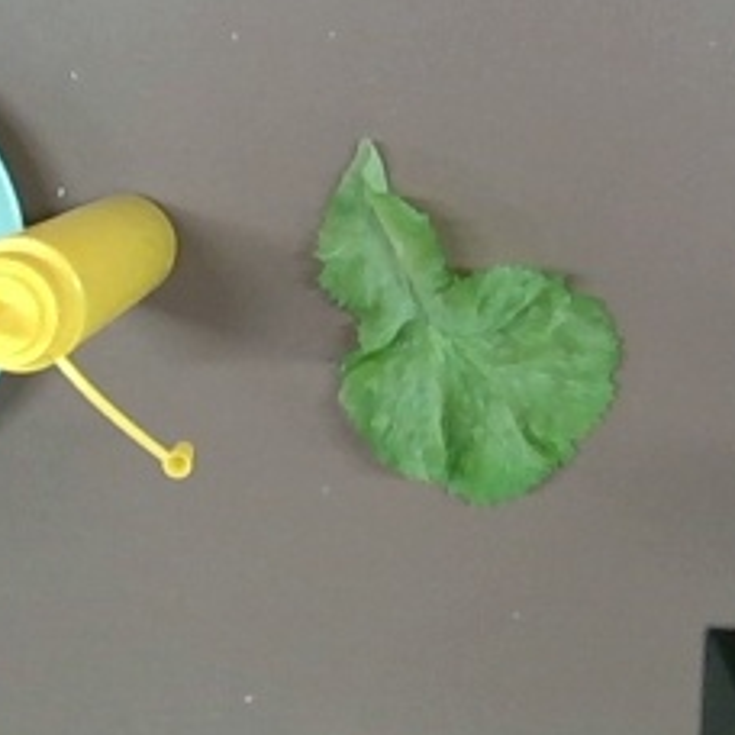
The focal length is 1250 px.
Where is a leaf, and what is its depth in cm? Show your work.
Pixel: (475, 382)
Edge pixels: (321, 264), (578, 443)
Span in the image = √((578 − 321)² + (443 − 264)²) = 313 px
Physical span ≈ 14.2 cm
Depth = focal length × physical span ÷ span in the image = 1250 × 14.2 ÷ 313 = 56.7 cm
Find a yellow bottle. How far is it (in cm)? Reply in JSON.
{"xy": [40, 291], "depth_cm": 41.5}
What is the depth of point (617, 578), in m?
0.579
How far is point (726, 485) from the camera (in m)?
0.571
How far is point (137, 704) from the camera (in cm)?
59.7
